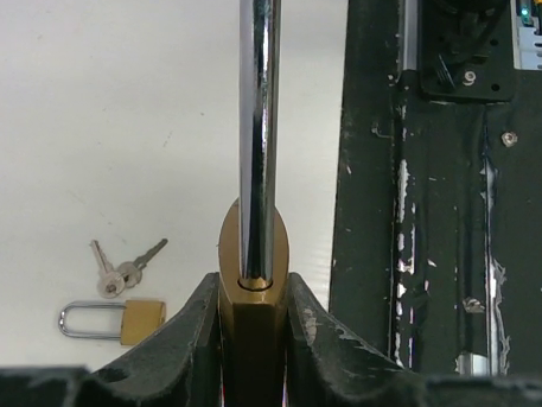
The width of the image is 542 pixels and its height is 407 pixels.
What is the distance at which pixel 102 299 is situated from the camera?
315mm

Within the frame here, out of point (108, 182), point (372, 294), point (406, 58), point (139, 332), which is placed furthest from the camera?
point (406, 58)

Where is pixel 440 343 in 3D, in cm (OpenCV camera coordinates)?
(11.0, 9.1, 29.9)

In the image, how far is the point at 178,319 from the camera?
3.97 inches

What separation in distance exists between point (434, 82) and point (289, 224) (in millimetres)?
154

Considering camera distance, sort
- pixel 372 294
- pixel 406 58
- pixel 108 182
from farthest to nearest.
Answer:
pixel 406 58 → pixel 108 182 → pixel 372 294

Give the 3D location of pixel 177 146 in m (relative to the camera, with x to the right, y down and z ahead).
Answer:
(-0.071, -0.043, 0.351)

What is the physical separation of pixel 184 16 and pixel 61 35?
0.343ft

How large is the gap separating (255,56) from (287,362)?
52 millimetres

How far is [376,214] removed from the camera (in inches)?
13.66

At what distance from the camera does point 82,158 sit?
349 mm

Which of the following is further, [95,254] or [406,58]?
[406,58]

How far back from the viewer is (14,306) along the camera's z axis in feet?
1.031

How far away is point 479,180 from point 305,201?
12.5 centimetres

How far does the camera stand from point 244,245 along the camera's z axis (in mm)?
91

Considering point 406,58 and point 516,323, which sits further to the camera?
point 406,58

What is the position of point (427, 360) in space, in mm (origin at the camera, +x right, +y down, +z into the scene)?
(101, 101, 296)

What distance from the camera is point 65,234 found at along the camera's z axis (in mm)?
330

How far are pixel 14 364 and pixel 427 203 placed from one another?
304 mm

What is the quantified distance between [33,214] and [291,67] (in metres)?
0.226

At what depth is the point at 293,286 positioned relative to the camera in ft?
0.412

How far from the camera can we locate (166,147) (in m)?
0.351
